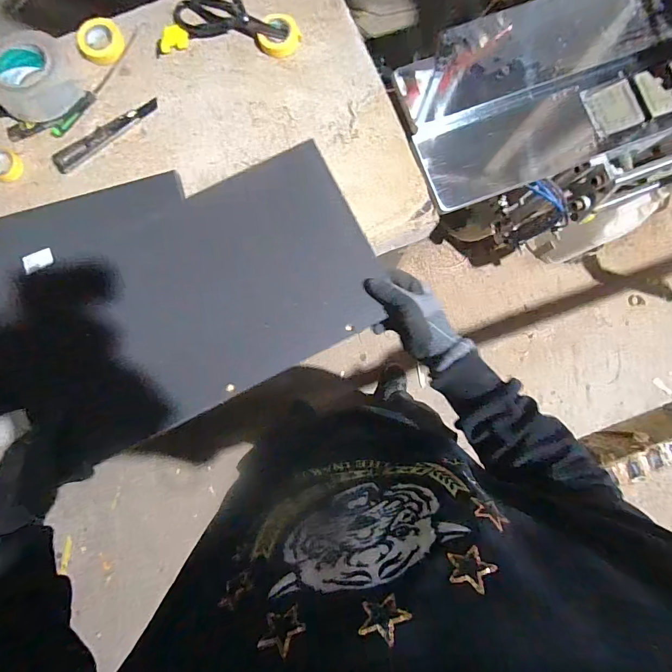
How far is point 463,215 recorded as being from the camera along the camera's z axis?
1454 mm

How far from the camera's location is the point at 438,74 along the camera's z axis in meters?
0.917

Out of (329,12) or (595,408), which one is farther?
(595,408)

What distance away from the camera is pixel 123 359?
0.550 m

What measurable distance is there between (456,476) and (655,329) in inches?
72.98

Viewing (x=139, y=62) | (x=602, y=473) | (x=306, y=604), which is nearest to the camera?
(x=306, y=604)

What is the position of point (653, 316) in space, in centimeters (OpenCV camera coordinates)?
(137.9, -8.4, 163.9)

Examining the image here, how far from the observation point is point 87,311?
1.741 feet

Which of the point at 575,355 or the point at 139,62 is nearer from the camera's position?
the point at 139,62

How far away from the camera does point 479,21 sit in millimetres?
815

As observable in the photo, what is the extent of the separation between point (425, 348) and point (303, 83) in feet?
1.539

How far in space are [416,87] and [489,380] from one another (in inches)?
32.25

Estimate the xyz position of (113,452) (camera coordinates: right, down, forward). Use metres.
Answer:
(-0.310, 0.163, 0.526)

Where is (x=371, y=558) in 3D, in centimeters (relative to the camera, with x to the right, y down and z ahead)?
(2.3, 14.7, 24.9)

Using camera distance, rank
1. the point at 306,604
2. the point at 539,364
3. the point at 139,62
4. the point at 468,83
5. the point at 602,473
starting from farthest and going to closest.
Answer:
1. the point at 539,364
2. the point at 468,83
3. the point at 139,62
4. the point at 602,473
5. the point at 306,604

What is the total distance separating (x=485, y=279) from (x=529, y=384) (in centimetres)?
48.5

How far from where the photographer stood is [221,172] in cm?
59.2

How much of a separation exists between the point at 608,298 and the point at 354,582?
1845 millimetres

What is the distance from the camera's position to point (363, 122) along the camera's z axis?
0.602 meters

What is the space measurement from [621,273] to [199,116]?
1.877m

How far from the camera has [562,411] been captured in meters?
1.625

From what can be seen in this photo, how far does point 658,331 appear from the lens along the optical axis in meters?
1.630
